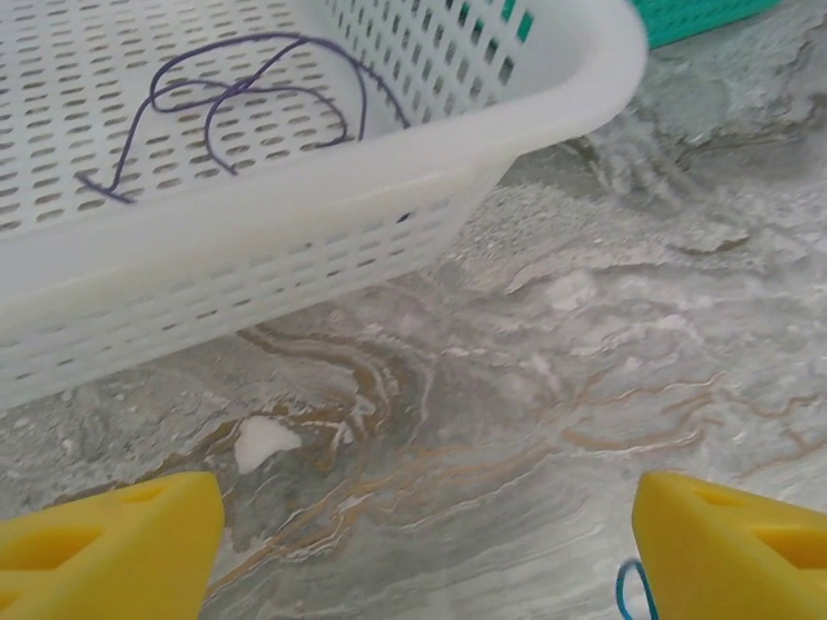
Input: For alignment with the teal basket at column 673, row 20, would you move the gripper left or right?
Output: Right
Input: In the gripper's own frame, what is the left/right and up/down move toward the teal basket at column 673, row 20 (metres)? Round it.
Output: 0.13 m right, 0.10 m up
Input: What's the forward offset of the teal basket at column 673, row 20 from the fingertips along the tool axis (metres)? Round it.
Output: 0.24 m
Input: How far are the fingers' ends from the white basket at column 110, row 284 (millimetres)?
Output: 66 mm
